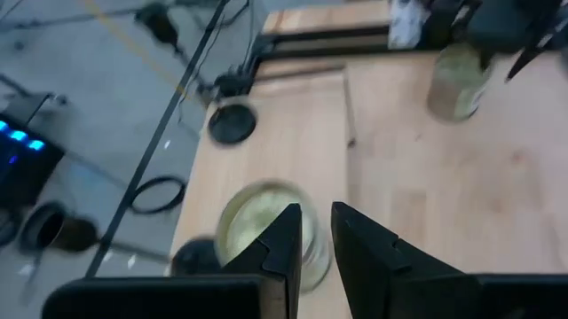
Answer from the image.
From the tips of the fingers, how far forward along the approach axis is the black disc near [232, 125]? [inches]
10.5 in.
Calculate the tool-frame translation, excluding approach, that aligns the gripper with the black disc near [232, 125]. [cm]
8.1 cm left and 2.6 cm down.
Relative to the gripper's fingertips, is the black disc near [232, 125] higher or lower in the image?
Higher.
